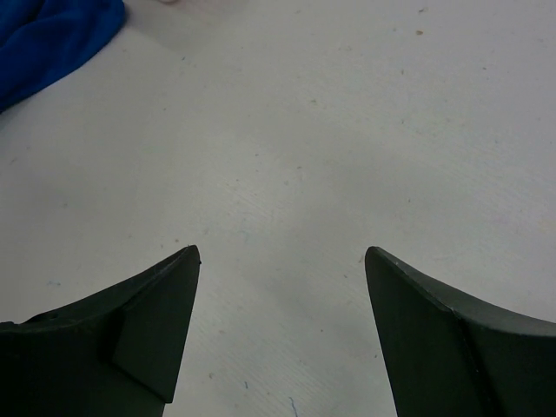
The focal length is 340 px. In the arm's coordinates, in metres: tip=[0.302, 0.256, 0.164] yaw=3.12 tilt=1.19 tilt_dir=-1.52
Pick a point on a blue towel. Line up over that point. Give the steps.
Blue towel: at (49, 36)
Going straight down, the gripper lands at: (314, 288)
Error right in the image ≈ -0.288 m
Error up in the image ≈ 0.278 m
Image right, in the arm's axes = (cos(yaw), sin(yaw)) = (cos(3.12), sin(3.12)) = (-1.000, 0.022)
Image up, in the arm's axes = (-sin(yaw), cos(yaw)) = (-0.022, -1.000)
Move = error right × image right + error up × image up = -0.288 × (-1.000, 0.022) + 0.278 × (-0.022, -1.000) = (0.282, -0.284) m
New position = tip + move = (0.302, 0.256) + (0.282, -0.284) = (0.584, -0.028) m
Length of the move = √(0.282² + (-0.284)²) = 0.400 m
Lined up before moving (within 0.02 m)? 0.400 ≥ 0.02, so no
